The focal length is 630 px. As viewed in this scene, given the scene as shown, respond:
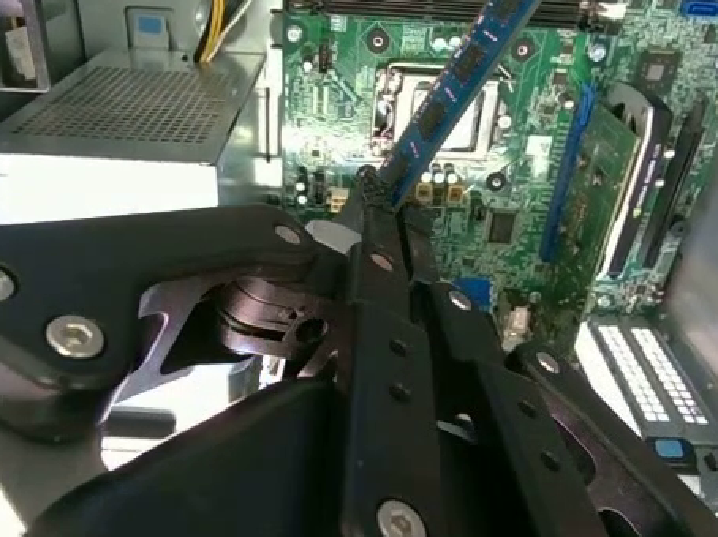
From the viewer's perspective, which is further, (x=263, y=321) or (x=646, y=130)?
(x=646, y=130)

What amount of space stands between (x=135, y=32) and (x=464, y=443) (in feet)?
1.016

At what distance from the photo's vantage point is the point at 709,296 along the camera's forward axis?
1.193ft

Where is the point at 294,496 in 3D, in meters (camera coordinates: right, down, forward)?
(-0.007, 0.026, 0.070)

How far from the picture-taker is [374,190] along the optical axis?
6.40 inches

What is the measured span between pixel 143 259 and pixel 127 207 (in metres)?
0.136

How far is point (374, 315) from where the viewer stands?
0.098m

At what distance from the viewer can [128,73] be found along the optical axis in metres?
0.293

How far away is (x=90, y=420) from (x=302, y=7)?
0.911 feet

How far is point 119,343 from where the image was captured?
0.074m

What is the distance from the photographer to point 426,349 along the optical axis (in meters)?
0.097

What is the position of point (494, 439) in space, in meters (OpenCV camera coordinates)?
(0.019, 0.024, 0.088)

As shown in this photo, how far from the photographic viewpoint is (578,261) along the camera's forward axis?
0.332 m

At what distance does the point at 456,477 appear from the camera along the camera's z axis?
8.5 centimetres

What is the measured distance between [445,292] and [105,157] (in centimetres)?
13.5

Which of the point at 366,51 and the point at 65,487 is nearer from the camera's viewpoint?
the point at 65,487

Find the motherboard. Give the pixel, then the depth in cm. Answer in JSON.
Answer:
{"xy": [339, 97], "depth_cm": 33.7}

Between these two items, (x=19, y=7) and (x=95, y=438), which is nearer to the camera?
(x=95, y=438)
